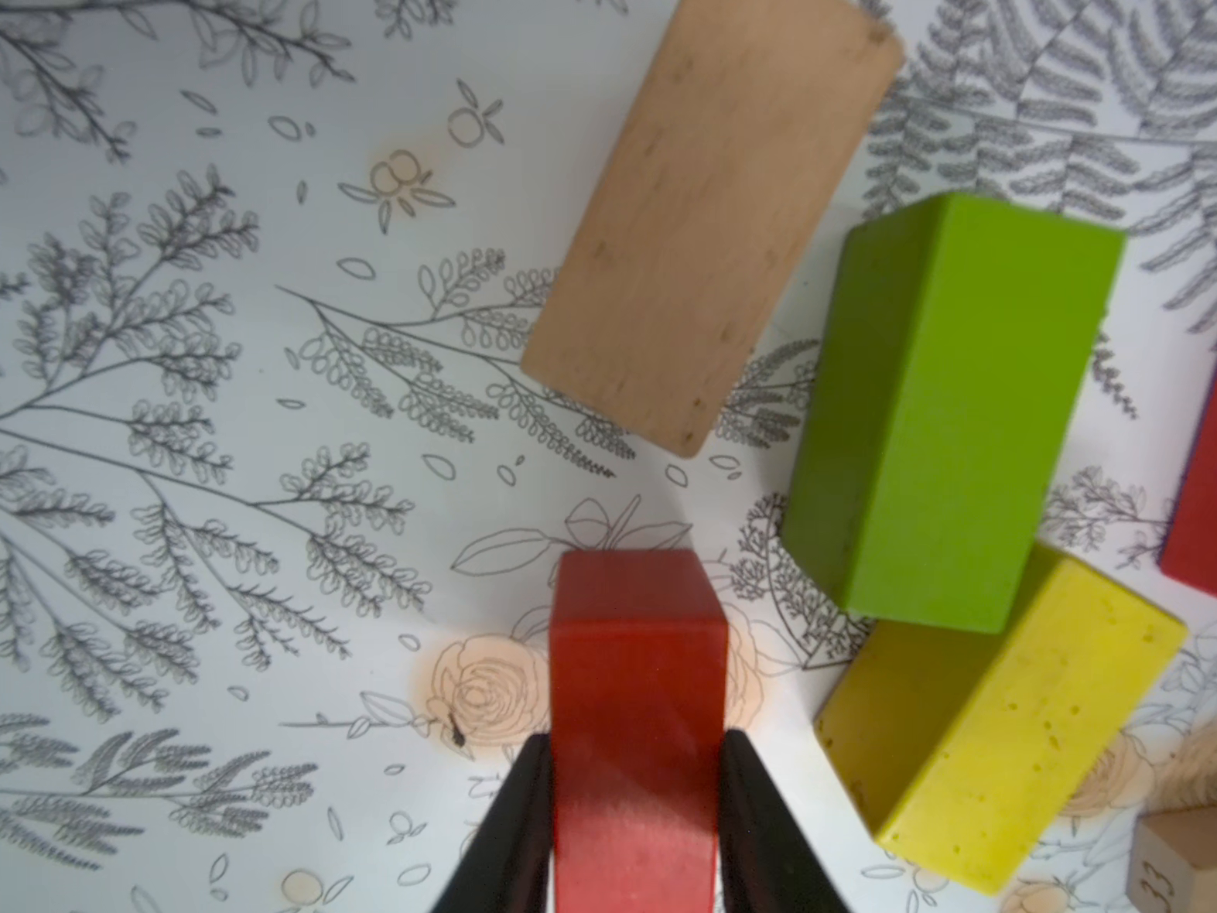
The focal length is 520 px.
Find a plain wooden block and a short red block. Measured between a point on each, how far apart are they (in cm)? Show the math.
Plain wooden block: pixel (706, 225), depth ≈ 7.1 cm
Short red block: pixel (637, 682), depth ≈ 8.2 cm
Gap across the image ≈ 6.3 cm
Depth gap = 8.2 - 7.1 = 1.1 cm
Distance = sqrt(gap across the image^2 + depth gap^2) = sqrt(6.3^2 + 1.1^2) = 6.4 cm
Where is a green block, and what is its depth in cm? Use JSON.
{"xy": [948, 409], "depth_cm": 7.9}
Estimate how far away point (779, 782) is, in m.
0.13
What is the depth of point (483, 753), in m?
0.12
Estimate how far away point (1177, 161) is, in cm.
10.2
